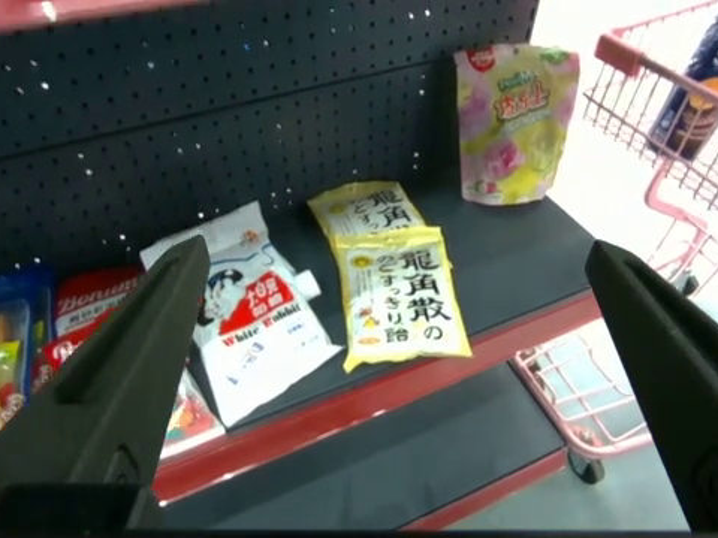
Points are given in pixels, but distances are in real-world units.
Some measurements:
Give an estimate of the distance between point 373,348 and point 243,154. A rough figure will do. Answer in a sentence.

A string stretched from point 373,348 to point 243,154 would measure 29 cm.

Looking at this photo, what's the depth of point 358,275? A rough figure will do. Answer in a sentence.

The distance from the camera to point 358,275 is 57 cm.

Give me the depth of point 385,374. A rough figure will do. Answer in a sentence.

Point 385,374 appears at a camera distance of 51 cm.

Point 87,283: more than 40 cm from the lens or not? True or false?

true

